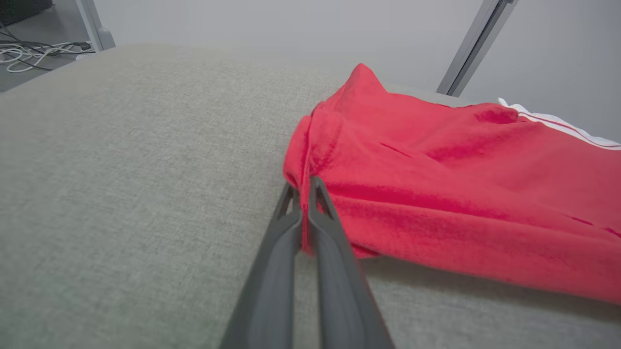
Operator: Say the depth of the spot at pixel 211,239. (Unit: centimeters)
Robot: 13.0 cm.
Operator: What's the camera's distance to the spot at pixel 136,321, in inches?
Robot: 4.0 in, roughly.
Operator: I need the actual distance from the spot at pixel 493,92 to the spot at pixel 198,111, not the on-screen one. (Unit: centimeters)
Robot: It comes to 69.9 cm.
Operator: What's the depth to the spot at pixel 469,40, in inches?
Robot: Estimated at 20.9 in.
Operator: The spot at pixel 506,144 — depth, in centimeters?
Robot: Its depth is about 21.2 cm.
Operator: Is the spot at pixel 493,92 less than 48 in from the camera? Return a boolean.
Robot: true
